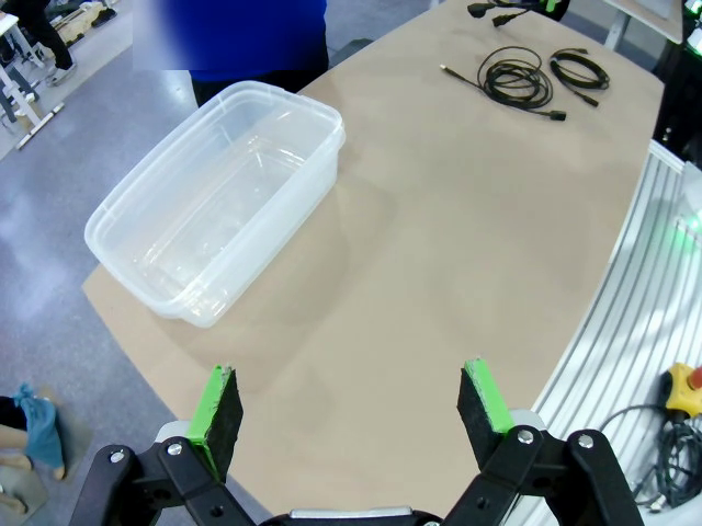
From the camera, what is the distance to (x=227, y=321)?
1.585 feet

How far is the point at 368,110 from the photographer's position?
25.39 inches

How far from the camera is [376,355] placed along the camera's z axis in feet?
1.49

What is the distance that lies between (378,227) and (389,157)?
0.13m

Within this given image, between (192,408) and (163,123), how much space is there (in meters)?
2.08

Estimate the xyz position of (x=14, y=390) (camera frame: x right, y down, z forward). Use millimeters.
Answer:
(-1584, 573, 1333)

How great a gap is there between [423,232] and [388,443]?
0.896 feet

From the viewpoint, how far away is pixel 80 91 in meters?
2.35

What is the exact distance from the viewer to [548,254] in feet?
1.64

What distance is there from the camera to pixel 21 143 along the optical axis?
2.11 m

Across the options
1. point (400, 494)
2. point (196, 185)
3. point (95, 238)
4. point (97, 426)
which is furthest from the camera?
point (97, 426)

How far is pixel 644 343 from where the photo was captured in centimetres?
57.2

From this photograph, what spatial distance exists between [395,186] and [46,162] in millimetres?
2579

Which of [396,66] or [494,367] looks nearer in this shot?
[494,367]

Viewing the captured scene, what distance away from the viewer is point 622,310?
0.60m

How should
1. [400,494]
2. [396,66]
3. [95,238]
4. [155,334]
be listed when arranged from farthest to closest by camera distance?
[396,66] > [155,334] > [95,238] > [400,494]

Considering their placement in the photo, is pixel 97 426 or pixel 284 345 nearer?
pixel 284 345

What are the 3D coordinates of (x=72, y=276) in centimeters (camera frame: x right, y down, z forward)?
(-133.2, 3.4, 159.4)

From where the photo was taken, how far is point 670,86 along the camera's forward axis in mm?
1285

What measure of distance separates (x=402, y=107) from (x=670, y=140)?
5.780 feet

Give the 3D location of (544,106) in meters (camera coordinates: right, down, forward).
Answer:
(0.364, -0.304, 0.640)

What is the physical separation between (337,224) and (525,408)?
338mm
